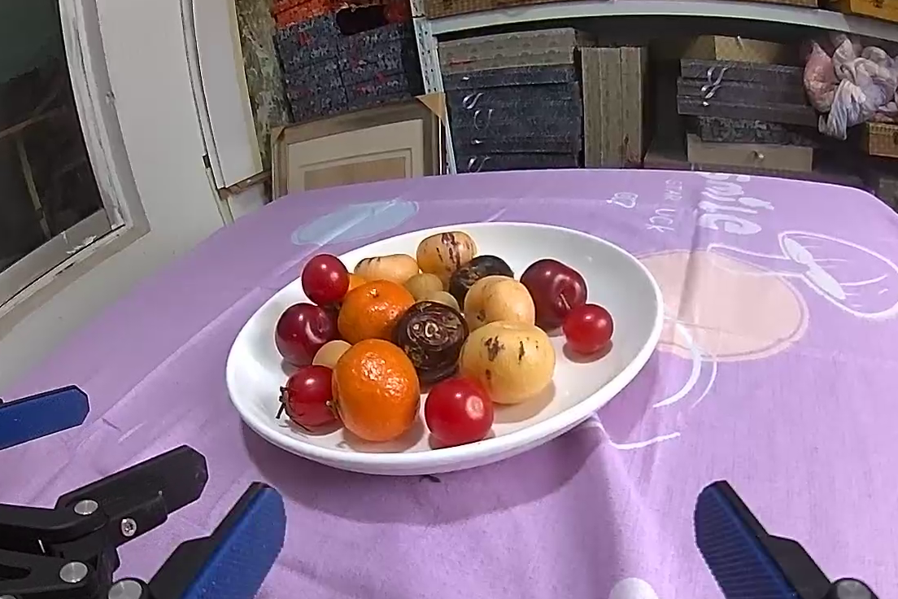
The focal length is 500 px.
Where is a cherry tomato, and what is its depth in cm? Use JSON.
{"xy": [456, 408], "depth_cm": 21.4}
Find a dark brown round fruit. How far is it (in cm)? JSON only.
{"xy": [429, 335], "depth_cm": 26.1}
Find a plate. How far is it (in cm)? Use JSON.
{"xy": [619, 284], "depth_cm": 30.5}
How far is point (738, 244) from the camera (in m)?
0.401
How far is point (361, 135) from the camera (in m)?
1.386
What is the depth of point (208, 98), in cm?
129.2
